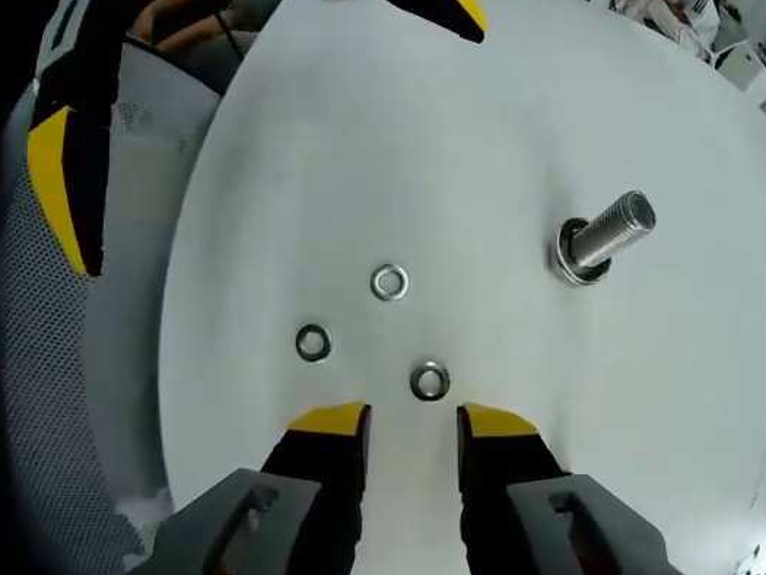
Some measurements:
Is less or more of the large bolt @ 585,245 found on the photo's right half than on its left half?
more
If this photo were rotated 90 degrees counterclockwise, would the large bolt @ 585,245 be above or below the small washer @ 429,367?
above
